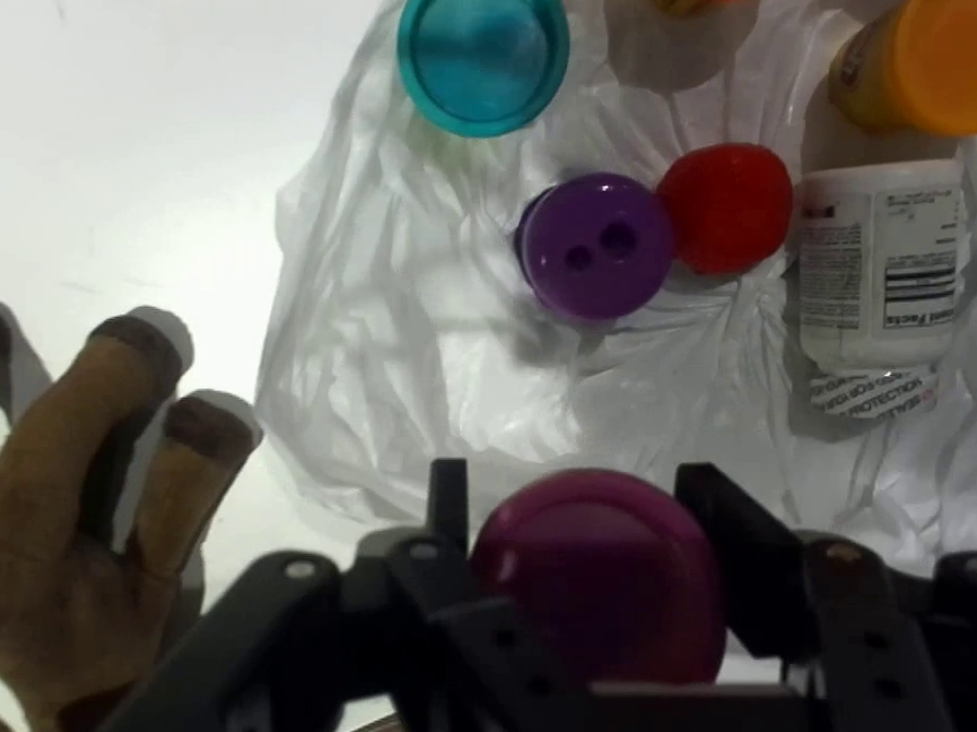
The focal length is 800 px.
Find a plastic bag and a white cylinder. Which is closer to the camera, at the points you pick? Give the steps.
Plastic bag: pixel (420, 362), depth ≈ 29.1 cm
White cylinder: pixel (881, 211), depth ≈ 25.1 cm
Depths: 25.1 < 29.1
Closer to the camera: white cylinder
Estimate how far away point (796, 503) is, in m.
0.314
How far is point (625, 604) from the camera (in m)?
0.141
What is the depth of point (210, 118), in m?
0.293
